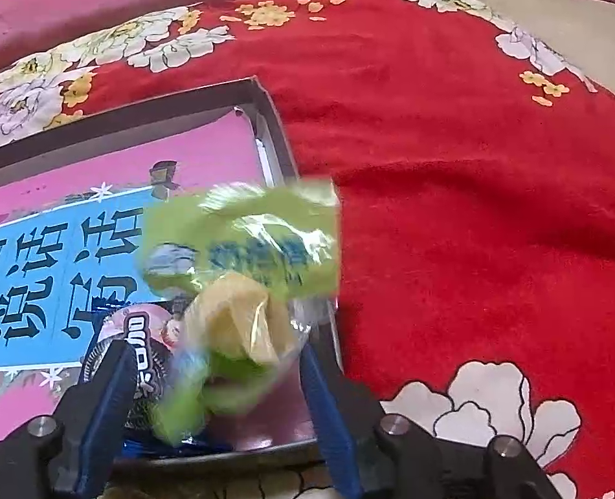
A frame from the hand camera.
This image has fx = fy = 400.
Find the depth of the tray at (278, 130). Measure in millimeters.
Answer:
210
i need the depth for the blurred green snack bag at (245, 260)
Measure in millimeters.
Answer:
121
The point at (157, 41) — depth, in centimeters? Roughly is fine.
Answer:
38
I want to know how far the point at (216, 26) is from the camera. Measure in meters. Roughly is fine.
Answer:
0.37
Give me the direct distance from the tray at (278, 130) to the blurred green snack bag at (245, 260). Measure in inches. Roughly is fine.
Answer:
4
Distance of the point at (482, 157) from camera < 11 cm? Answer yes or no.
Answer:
no
